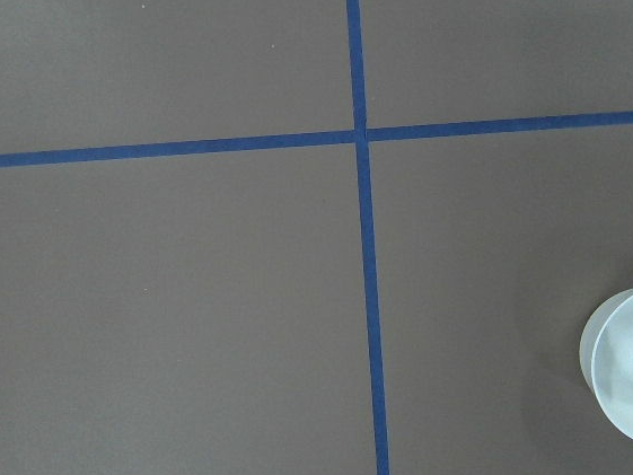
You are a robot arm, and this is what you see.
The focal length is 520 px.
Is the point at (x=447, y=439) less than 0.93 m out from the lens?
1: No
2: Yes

2

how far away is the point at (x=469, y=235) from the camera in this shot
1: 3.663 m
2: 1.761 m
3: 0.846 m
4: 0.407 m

4

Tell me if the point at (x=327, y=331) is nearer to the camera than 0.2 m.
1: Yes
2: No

2

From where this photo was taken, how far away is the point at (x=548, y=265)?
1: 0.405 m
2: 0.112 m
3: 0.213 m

1

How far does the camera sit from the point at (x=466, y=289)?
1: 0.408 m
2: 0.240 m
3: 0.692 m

1

